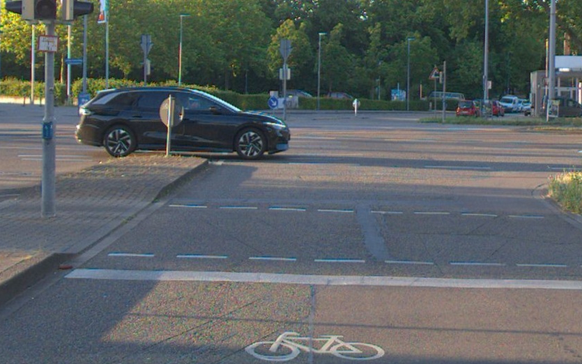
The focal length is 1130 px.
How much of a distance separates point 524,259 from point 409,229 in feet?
8.56

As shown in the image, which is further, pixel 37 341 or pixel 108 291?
pixel 108 291

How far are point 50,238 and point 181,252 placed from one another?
1.64 meters

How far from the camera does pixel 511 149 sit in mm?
30656

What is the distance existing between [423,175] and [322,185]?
406 cm

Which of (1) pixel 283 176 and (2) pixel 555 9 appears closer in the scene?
(1) pixel 283 176

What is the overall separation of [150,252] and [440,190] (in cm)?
864

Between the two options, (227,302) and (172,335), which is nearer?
(172,335)

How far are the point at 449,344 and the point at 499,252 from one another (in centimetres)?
486

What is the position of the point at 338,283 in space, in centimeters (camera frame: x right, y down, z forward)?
(42, 84, 991)

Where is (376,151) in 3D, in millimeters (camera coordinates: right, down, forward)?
(2220, -738, 29014)

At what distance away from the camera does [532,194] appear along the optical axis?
19184 mm

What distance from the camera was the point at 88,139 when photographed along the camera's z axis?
25.9 meters

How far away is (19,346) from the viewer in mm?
7331

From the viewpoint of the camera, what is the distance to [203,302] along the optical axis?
29.0 feet

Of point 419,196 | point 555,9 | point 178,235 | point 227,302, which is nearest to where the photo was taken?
point 227,302

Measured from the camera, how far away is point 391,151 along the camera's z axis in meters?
29.1

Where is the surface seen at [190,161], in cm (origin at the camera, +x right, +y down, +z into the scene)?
(-203, -41, 2318)

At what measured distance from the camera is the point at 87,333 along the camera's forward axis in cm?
766

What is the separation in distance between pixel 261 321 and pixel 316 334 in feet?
2.08

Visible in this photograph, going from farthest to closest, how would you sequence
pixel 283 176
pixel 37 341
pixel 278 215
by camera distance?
pixel 283 176
pixel 278 215
pixel 37 341

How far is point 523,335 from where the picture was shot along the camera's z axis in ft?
25.5

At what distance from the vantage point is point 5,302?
8617mm
